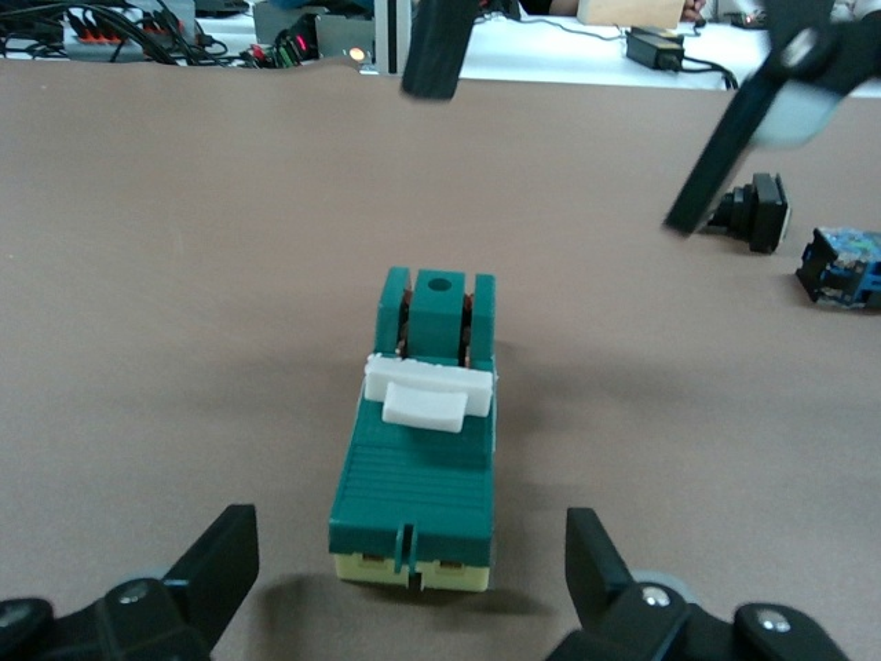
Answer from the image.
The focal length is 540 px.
Tell me how wide the switch at pixel 417,463 is. I need it in cm. About 4.3 cm.
How big is the switch at pixel 417,463 along its longest side? I need it in cm. Estimated 10.9 cm.
